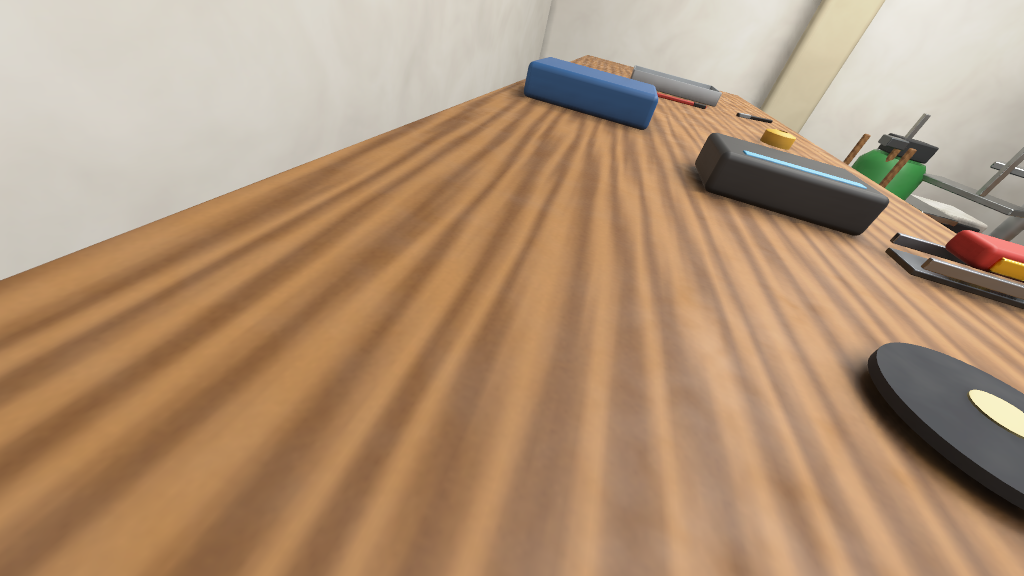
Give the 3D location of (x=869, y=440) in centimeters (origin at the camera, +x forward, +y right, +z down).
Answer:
(21.8, 21.1, 9.0)

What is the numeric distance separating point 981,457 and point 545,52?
388.1cm

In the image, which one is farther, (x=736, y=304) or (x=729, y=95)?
(x=729, y=95)

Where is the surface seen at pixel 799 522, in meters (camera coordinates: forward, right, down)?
(0.169, 0.132, 0.108)

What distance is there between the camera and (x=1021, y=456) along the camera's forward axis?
205 millimetres

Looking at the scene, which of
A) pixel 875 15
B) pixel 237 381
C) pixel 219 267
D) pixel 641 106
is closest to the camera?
pixel 237 381

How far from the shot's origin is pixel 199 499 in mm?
130

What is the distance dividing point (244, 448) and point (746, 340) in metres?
0.306

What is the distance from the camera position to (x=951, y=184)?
212.8 centimetres

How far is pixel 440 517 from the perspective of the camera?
0.462 ft

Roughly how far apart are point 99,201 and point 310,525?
2.897 ft

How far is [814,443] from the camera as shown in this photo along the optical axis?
8.17 inches

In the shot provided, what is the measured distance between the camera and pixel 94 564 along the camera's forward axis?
0.368 feet

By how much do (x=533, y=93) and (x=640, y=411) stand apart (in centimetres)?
77.0

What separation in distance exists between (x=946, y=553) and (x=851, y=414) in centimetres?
7.6

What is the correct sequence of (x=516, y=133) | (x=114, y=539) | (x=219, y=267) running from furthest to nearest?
1. (x=516, y=133)
2. (x=219, y=267)
3. (x=114, y=539)

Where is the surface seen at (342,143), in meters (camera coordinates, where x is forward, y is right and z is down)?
(1.222, -0.562, -0.479)

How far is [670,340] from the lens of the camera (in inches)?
9.96

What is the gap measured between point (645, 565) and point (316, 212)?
0.300 meters

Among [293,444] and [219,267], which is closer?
[293,444]

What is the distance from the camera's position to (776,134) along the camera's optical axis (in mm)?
961

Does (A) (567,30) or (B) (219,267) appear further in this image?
(A) (567,30)

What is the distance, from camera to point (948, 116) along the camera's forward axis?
285.5 centimetres
